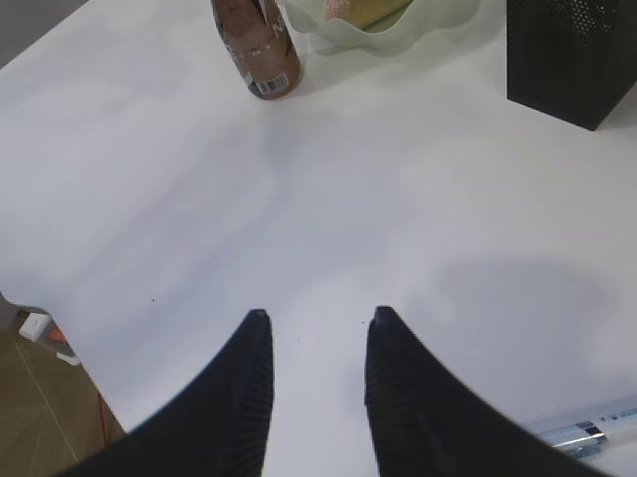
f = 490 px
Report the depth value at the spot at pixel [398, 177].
15.0 in from the camera.
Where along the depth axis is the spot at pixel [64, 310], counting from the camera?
It's roughly 16.4 in from the lens.
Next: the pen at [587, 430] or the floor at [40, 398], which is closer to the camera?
The pen is nearer the lens.
